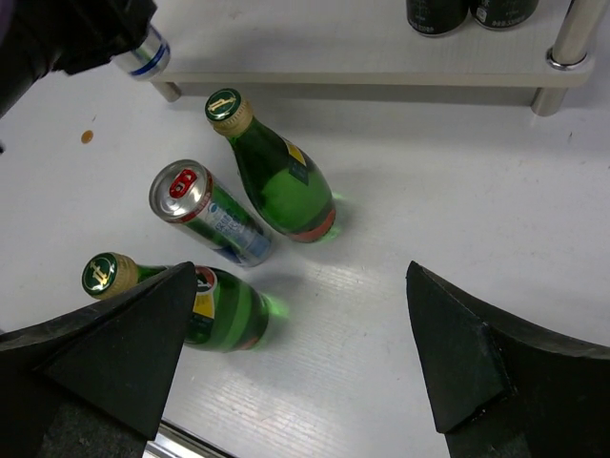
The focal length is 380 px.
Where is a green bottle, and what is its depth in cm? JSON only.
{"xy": [289, 193], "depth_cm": 29.2}
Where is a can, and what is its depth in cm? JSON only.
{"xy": [187, 196], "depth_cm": 28.1}
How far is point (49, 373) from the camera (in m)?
0.07
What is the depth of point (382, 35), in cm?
37.2
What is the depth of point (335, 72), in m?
0.37
